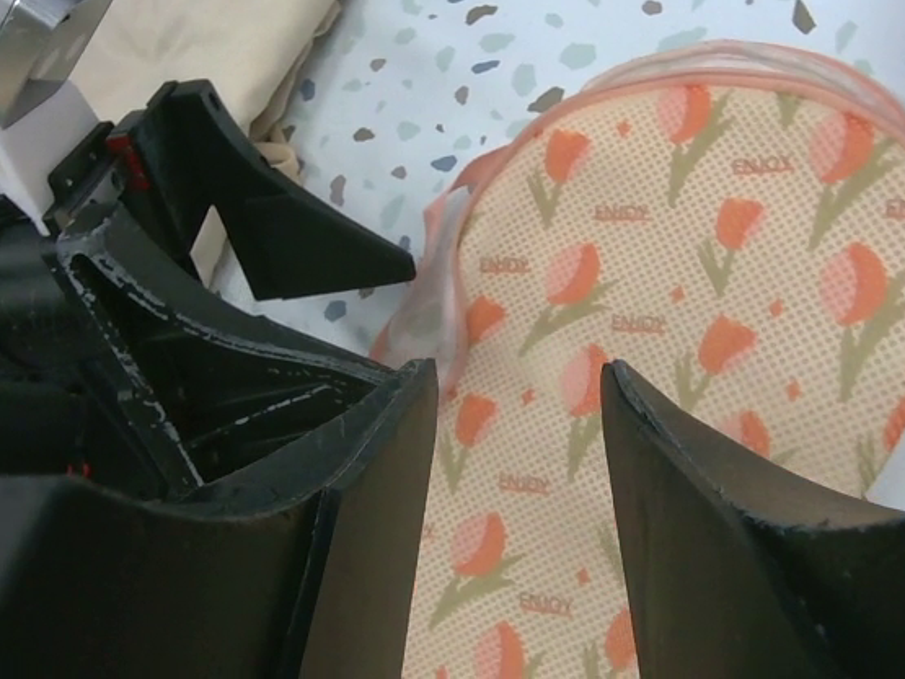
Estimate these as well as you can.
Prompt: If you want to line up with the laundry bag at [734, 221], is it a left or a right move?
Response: right

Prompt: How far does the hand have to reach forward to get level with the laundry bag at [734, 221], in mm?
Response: 102

